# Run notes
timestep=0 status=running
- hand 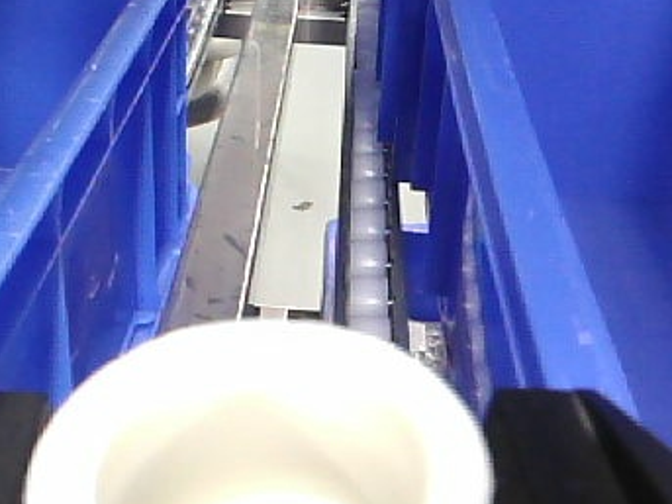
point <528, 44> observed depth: 566 mm.
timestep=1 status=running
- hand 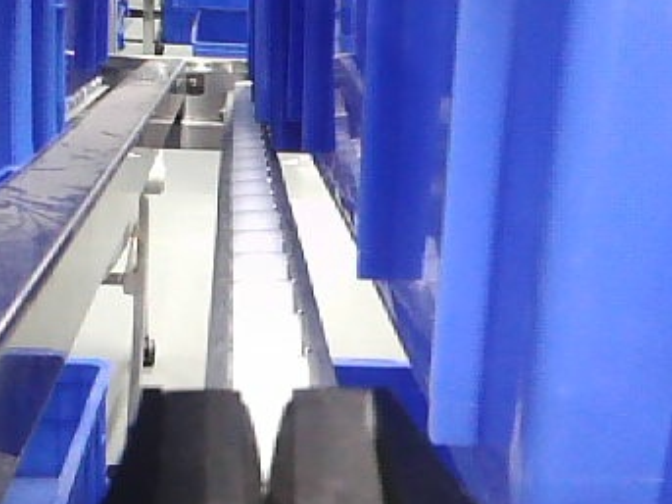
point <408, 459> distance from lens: 94 mm.
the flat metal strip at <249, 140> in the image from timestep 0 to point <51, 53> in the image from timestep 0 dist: 143 mm.
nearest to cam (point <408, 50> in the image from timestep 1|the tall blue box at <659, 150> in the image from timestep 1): The tall blue box at <659, 150> in the image from timestep 1.
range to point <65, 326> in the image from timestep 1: 306 mm.
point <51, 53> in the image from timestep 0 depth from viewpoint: 561 mm.
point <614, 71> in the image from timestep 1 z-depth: 159 mm.
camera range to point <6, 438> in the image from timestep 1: 240 mm.
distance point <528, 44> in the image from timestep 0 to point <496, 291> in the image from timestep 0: 338 mm.
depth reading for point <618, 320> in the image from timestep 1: 174 mm.
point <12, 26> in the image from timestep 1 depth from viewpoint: 455 mm.
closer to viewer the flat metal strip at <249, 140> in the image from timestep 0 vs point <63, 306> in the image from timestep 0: Point <63, 306> in the image from timestep 0.
